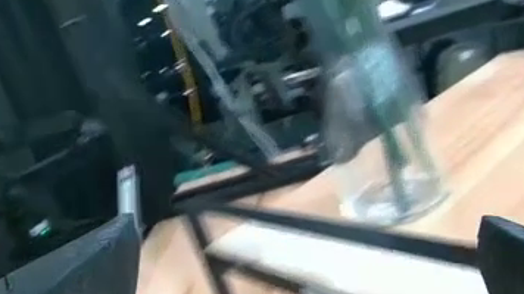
Operator question: is the vases at (381, 130) on the right of the gripper? Return a boolean.
True
